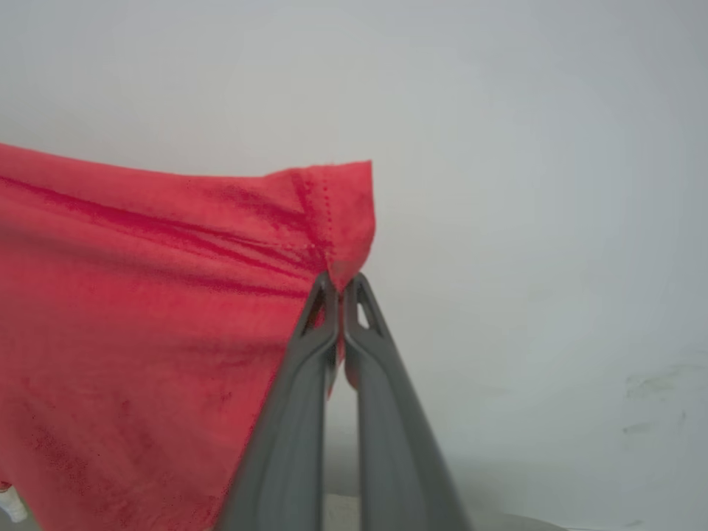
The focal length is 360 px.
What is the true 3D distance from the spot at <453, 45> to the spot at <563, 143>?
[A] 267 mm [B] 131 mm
B
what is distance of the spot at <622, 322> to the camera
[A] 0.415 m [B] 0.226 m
A
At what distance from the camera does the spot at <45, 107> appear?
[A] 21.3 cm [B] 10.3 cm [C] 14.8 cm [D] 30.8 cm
D
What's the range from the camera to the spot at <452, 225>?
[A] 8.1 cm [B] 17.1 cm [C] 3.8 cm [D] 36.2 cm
D
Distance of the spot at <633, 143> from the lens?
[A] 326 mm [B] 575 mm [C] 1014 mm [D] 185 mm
A
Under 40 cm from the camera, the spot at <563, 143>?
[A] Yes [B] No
A
